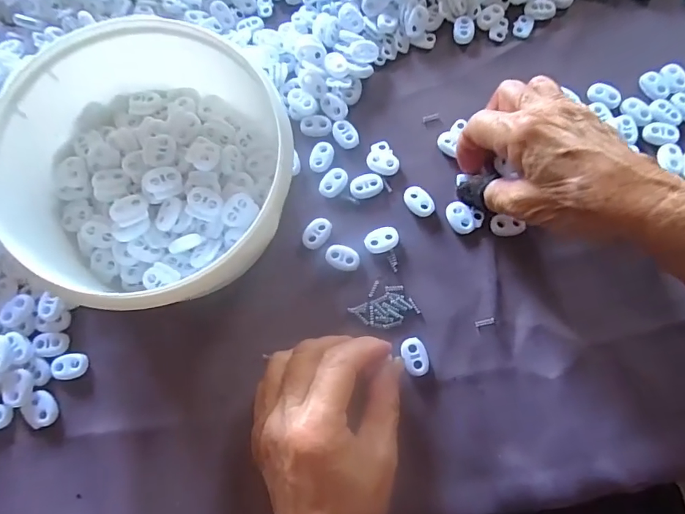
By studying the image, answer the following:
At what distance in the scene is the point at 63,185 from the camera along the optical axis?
29.7 cm

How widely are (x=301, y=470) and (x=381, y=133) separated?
0.22 metres

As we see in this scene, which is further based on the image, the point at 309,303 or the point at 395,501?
the point at 309,303

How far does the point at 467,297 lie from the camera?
0.981 feet

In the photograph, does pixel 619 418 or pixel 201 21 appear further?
pixel 201 21

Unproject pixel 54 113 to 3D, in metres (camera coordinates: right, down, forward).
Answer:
(-0.176, -0.088, 0.286)

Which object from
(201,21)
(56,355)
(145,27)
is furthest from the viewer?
(201,21)

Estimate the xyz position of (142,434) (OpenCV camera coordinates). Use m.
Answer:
(-0.120, 0.107, 0.282)

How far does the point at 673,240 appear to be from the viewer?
22.0 centimetres

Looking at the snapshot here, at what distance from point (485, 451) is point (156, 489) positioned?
0.19 meters

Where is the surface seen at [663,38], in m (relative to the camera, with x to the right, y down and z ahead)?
(0.233, -0.158, 0.340)

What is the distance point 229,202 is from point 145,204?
0.172 ft

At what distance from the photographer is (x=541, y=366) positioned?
0.29 meters

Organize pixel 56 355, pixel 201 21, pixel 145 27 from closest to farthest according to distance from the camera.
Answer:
pixel 145 27
pixel 56 355
pixel 201 21

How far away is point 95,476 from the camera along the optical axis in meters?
0.28

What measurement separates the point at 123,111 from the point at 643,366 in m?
0.37

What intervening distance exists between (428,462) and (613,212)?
0.17m

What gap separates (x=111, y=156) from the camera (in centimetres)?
29.8

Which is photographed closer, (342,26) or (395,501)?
(395,501)

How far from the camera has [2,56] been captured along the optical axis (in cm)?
31.4

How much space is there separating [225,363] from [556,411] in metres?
0.20

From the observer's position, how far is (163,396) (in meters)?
0.29

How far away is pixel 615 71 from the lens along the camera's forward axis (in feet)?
1.10
